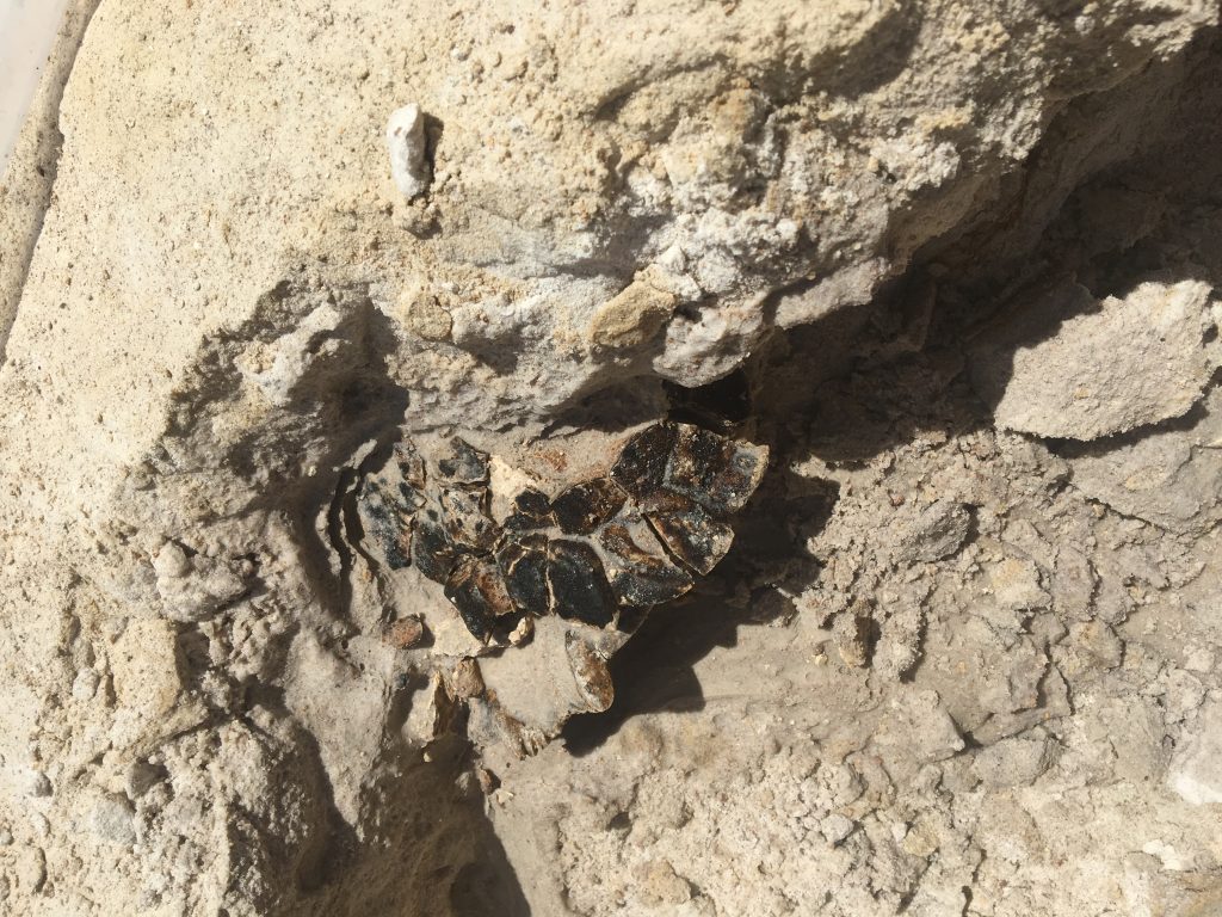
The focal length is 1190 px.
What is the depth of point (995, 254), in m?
0.278
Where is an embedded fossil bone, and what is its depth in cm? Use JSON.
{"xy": [566, 530], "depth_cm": 28.2}
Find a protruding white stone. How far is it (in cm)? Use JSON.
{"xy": [407, 149], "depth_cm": 21.8}
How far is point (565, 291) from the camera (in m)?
0.238
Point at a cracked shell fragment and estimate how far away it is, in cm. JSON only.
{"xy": [714, 469], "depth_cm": 27.3}
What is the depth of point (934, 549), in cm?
30.0
